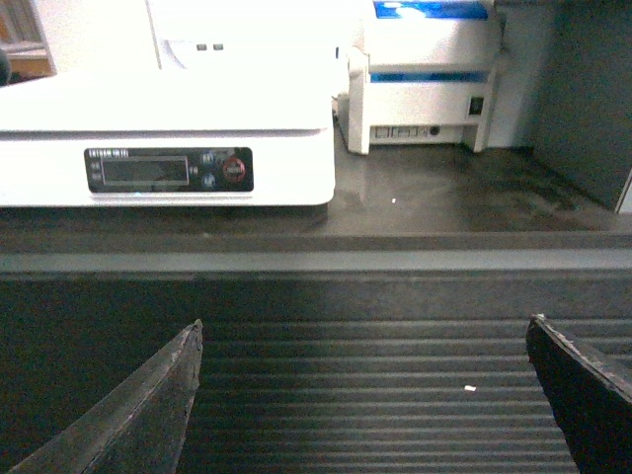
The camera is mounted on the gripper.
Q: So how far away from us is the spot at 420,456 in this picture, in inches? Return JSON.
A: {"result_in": 17.4}
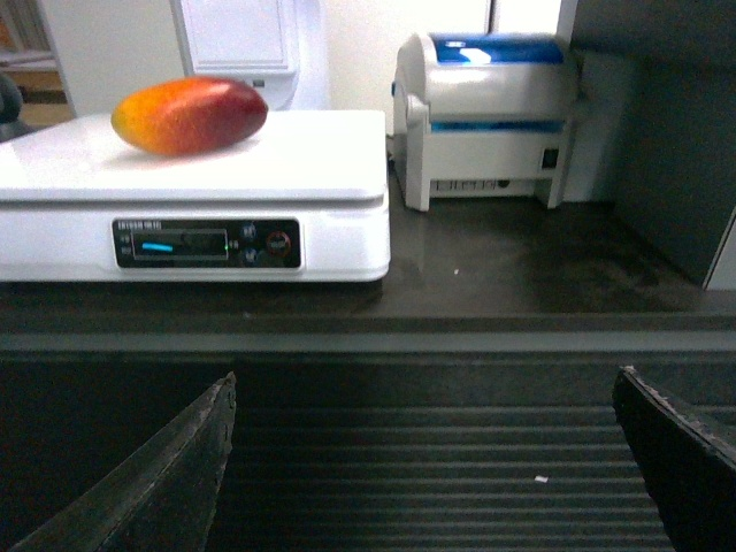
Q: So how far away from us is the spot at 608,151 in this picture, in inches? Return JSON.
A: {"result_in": 19.2}
